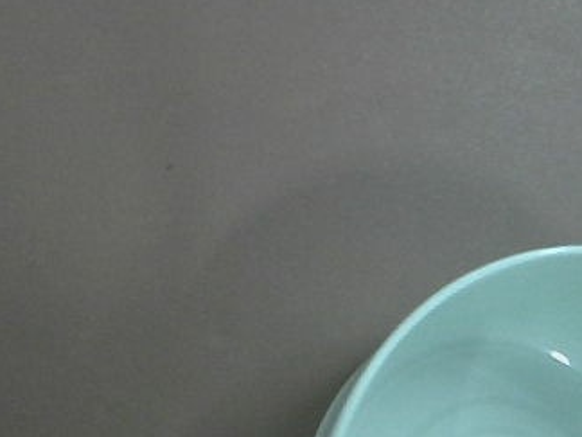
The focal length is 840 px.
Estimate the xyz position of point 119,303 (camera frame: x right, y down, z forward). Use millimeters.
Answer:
(-39, 19, 190)

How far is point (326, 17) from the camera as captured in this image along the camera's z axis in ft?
0.698

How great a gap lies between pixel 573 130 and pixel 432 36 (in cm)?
4.6

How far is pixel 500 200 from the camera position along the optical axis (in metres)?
0.217

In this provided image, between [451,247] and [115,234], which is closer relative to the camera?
[115,234]

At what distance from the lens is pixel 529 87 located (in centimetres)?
22.4

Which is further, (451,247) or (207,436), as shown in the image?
(451,247)

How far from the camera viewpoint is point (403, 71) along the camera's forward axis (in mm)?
216

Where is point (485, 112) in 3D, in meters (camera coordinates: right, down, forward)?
(0.051, -0.028, 0.220)

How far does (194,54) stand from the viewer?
0.665 ft

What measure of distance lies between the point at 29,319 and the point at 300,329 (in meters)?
0.062

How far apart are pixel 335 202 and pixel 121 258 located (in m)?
0.054

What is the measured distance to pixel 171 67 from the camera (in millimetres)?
201

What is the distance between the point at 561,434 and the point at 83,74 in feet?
0.476

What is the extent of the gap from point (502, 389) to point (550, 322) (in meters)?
0.020

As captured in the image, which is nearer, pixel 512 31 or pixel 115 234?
pixel 115 234

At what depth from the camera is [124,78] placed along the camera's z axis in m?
0.198

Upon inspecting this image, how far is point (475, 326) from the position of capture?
0.659 feet

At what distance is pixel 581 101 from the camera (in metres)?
0.228

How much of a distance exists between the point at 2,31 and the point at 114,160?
4.0 cm

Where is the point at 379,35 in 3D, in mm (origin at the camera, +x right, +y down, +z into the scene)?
(23, -48, 216)
